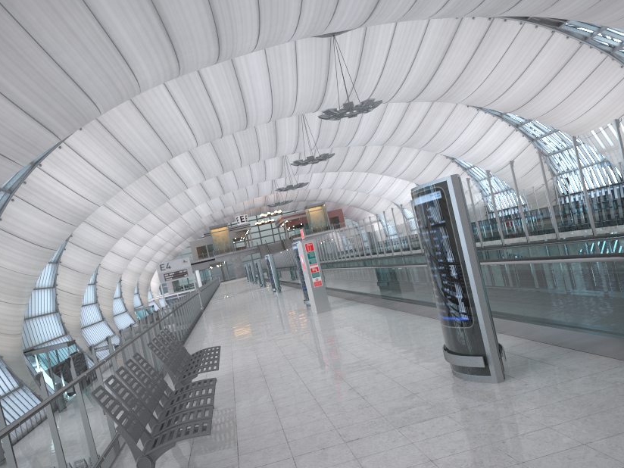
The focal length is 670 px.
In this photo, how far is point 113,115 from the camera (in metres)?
40.7

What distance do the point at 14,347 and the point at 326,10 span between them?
3092 cm

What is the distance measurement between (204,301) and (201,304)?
485 centimetres

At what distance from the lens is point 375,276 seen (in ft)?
49.2

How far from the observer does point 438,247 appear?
6186 mm

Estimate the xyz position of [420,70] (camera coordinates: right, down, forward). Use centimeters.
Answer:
(752, -1126, 4644)

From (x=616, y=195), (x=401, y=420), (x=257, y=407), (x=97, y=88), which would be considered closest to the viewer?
(x=401, y=420)

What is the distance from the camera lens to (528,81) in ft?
157

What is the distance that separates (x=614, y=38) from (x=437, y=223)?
43.1m

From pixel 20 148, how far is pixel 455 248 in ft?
86.1

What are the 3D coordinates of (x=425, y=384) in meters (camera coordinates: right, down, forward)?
(1.10, 1.46, 6.44)

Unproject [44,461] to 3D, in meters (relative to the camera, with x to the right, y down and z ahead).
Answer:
(-1.87, 1.59, 4.72)

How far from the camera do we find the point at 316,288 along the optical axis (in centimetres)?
1657

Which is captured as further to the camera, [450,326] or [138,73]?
[138,73]

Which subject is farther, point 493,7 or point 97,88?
point 493,7

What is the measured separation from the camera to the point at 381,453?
468cm

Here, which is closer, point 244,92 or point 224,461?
point 224,461

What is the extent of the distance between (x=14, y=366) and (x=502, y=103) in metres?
39.6

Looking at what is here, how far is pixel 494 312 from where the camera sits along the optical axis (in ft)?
28.0

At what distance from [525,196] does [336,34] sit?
109 feet

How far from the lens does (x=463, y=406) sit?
538 centimetres

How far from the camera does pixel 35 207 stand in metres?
42.2

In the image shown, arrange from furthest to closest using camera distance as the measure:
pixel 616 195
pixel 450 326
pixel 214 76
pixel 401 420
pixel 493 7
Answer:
pixel 214 76 → pixel 493 7 → pixel 616 195 → pixel 450 326 → pixel 401 420
